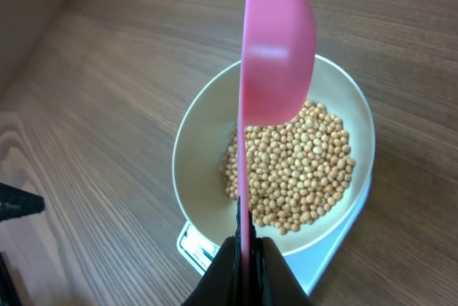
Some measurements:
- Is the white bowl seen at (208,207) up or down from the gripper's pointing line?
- Down.
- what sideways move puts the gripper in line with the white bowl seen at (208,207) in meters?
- Left by 0.038 metres.
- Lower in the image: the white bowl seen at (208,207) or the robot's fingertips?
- The robot's fingertips.
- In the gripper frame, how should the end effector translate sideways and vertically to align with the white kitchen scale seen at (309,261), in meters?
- Right by 0.052 metres, down by 0.130 metres.
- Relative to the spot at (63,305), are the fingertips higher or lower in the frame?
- Higher.
